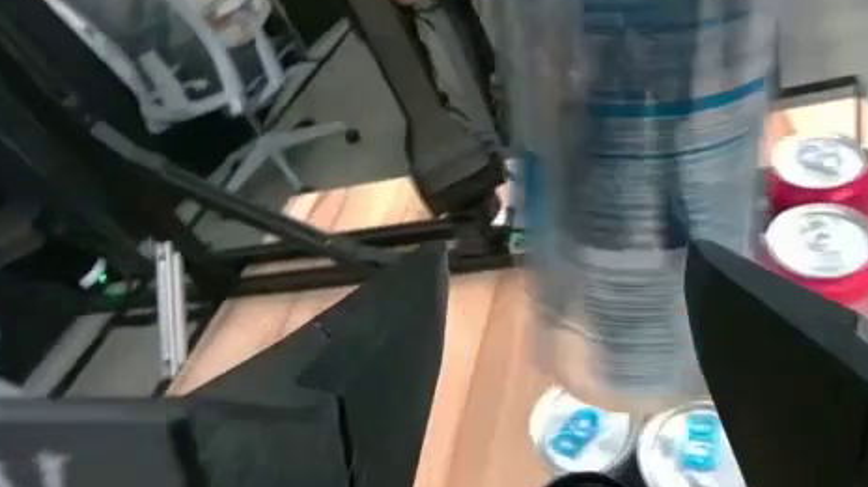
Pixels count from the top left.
<question>my fingertips and the red Coca-Cola can near (826, 250): how far apart?</question>
<answer>0.273m.</answer>
